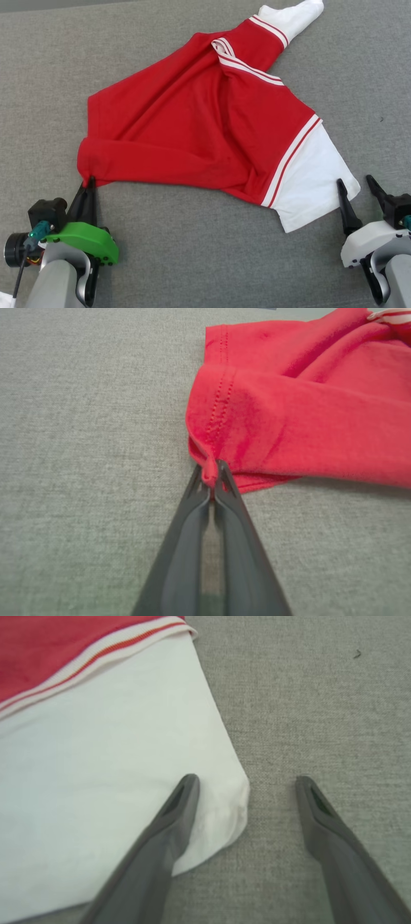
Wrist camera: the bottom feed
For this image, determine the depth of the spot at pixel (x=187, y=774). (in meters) 0.102 m
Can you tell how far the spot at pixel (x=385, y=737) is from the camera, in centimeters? 10.5 cm
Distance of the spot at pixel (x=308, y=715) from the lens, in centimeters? 11.5 cm
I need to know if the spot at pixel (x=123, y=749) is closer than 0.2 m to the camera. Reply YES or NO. YES
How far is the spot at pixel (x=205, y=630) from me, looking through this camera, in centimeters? 15.9 cm
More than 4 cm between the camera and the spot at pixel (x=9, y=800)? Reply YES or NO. YES
